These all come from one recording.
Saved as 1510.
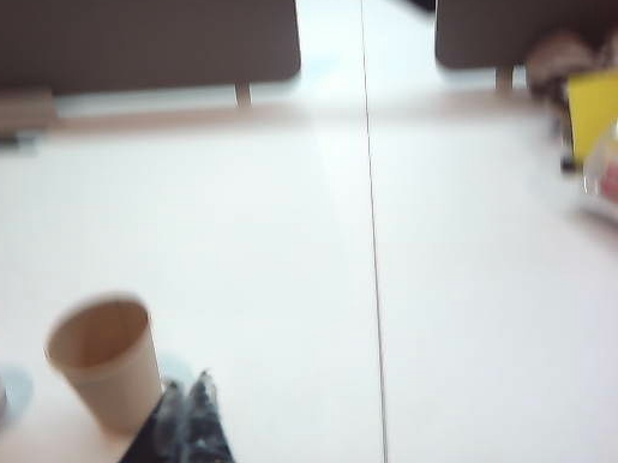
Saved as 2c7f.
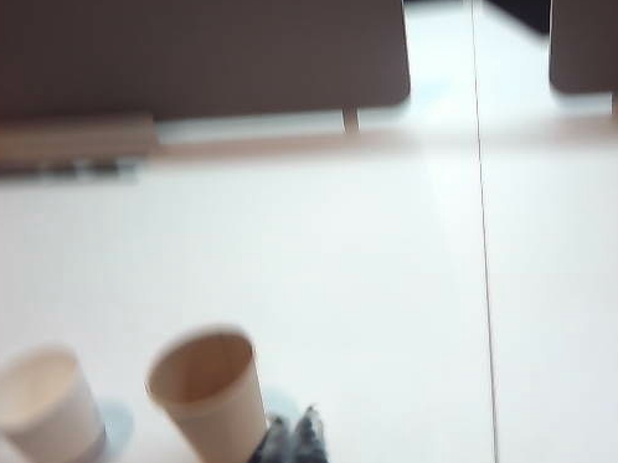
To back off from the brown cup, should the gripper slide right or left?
Right.

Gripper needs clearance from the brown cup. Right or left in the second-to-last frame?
Right.

